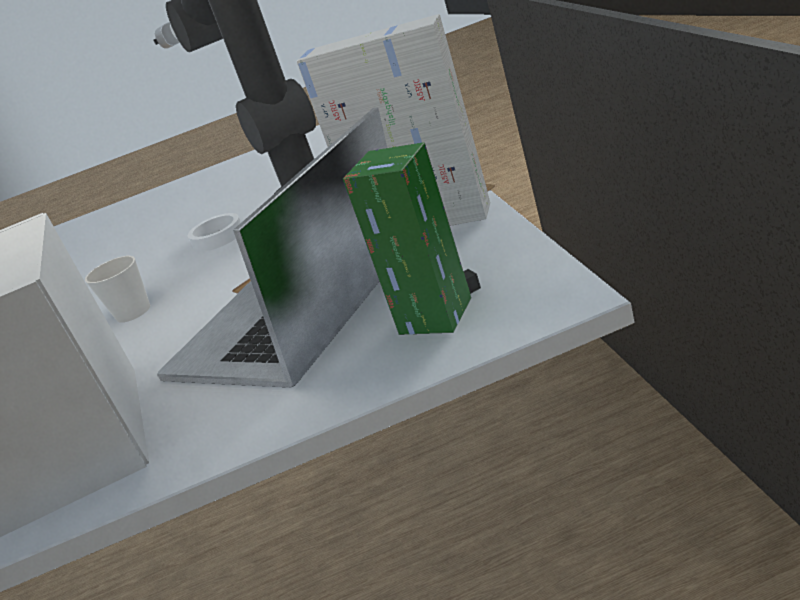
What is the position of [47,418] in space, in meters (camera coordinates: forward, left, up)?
(0.822, 0.360, -0.121)

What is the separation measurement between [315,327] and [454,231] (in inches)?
11.79

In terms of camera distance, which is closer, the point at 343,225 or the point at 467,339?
the point at 467,339

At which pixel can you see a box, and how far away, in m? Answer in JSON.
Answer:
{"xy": [404, 101], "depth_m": 1.090}

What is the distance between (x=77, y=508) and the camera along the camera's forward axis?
33.63 inches

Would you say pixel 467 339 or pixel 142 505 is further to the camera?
pixel 467 339

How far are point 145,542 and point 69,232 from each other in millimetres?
736

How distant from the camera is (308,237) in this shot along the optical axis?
0.930m

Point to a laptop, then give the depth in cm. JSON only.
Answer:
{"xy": [290, 277], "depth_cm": 90.4}

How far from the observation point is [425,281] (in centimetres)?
90.0

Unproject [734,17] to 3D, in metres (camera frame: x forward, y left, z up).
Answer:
(3.946, -1.637, 1.383)

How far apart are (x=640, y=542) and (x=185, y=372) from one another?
2.981 ft

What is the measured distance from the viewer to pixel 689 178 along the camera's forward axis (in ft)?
4.232

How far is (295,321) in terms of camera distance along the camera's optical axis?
91.9 centimetres

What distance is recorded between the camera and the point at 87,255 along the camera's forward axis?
1561mm

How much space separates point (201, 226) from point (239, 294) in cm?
32.8

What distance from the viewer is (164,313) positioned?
1.218 metres

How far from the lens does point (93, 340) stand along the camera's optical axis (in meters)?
0.898

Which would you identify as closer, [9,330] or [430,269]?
[9,330]
